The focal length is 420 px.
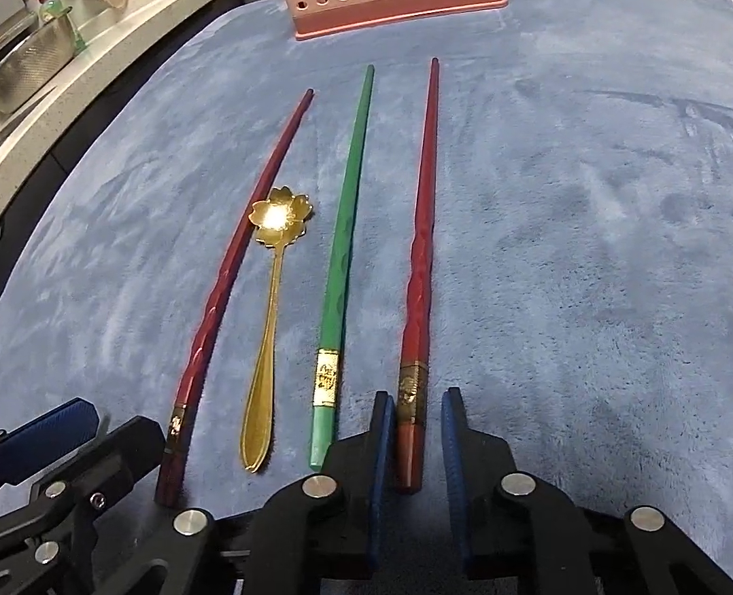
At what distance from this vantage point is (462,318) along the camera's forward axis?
137 millimetres

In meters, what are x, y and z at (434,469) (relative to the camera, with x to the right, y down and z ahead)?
(0.019, 0.050, 0.113)

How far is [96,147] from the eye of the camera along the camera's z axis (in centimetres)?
35.0

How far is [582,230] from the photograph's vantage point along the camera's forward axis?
140 mm

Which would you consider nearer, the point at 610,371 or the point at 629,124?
the point at 610,371

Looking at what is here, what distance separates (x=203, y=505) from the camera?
127mm

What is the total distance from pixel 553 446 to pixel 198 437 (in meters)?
0.121

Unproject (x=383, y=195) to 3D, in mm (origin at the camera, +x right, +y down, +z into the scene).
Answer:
(7, -44, 178)

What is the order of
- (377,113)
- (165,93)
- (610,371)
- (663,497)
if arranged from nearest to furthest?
1. (663,497)
2. (610,371)
3. (377,113)
4. (165,93)

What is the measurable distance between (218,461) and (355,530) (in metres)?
0.083

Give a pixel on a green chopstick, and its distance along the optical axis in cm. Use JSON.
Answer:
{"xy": [345, 225], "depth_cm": 17.2}

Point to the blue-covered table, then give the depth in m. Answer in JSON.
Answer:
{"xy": [654, 286], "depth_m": 0.120}

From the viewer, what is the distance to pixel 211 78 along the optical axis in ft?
1.091

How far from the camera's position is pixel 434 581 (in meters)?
0.095

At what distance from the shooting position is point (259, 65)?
1.020 feet

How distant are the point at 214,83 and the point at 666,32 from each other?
14.67 inches

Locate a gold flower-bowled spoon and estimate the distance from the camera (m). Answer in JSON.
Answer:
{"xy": [268, 306], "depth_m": 0.164}

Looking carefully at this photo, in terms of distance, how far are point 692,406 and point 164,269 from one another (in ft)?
0.755

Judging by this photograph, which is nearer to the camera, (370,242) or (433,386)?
(433,386)

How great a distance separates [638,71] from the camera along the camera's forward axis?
18.6cm
